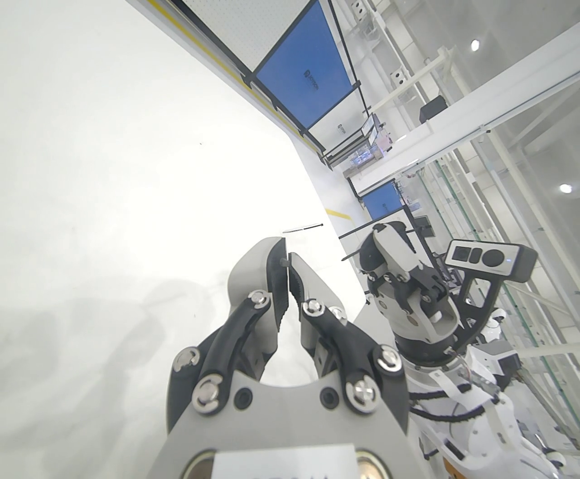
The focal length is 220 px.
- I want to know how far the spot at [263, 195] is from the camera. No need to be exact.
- about 364 mm
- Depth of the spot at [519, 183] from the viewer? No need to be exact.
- about 3056 mm
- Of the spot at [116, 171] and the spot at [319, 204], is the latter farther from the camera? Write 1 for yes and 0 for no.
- 1
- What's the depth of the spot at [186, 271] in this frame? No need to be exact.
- about 190 mm
